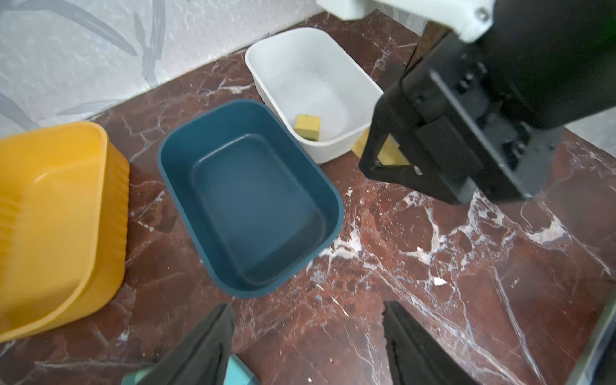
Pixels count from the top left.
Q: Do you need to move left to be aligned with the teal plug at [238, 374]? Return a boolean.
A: True
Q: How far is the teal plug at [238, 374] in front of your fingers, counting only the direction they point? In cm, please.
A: 5.3 centimeters
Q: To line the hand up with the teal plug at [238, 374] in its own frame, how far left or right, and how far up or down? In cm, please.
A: Left 6.8 centimeters; down 16.4 centimeters
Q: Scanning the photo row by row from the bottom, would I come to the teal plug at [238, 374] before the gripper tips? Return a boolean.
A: True
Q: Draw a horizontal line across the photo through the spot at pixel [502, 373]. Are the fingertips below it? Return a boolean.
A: False
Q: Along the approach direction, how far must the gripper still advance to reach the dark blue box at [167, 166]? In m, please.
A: 0.205 meters
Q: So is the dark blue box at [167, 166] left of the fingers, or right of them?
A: Left
